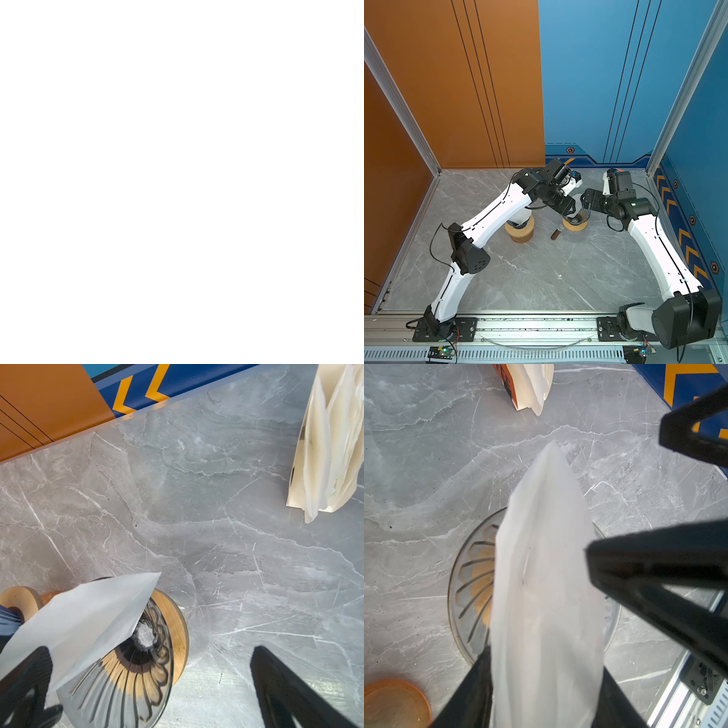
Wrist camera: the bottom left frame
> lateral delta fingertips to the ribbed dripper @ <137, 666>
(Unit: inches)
left by 0.6 inches
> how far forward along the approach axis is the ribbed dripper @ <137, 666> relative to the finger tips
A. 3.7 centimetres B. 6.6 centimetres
B
